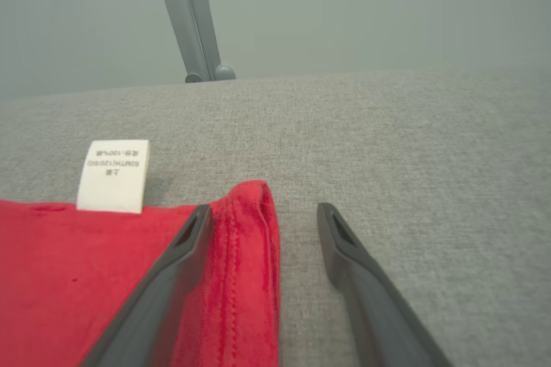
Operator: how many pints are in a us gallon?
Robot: there are 8 pints in a us gallon.
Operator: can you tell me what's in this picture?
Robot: a red piece of fabric with a small white tag lies on a grey textured surface, with two dark gripper fingers reaching in from the bottom.
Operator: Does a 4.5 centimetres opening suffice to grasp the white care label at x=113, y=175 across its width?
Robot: yes
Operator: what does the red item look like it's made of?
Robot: soft fabric
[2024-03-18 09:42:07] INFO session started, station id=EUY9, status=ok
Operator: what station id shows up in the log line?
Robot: EUY9
